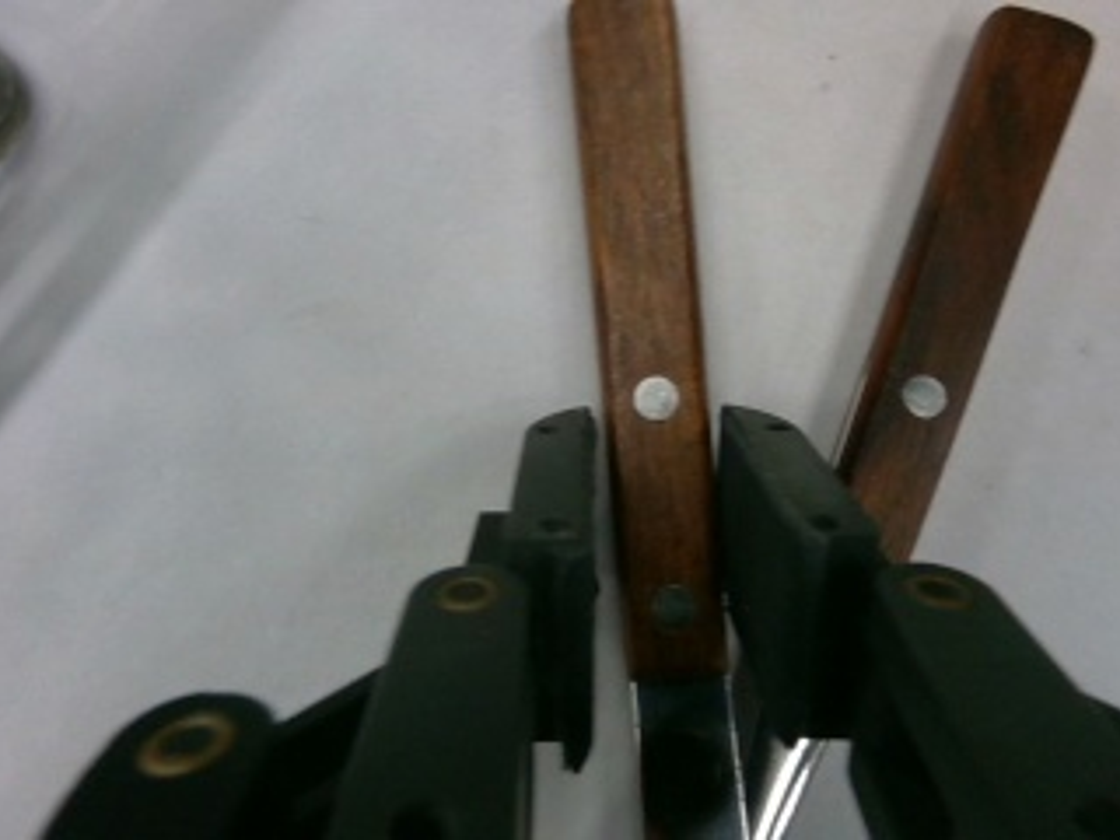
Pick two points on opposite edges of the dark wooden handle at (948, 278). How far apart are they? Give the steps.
Actual size ≈ 1.5 cm
Edges: (905, 263), (1004, 298)
Apparent size = sqrt((1004 - 905)^2 + (298 - 263)^2) = 105 px
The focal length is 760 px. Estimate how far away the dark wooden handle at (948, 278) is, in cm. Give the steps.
Depth = focal length * actual size / apparent size = 760 * 1.5 / 105 = 10.9 cm
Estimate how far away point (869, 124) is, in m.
0.119
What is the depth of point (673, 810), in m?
0.089
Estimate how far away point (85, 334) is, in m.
0.113
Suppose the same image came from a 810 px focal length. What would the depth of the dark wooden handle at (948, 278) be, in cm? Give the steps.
Depth = focal length * actual size / apparent size = 810 * 1.5 / 105 = 11.6 cm
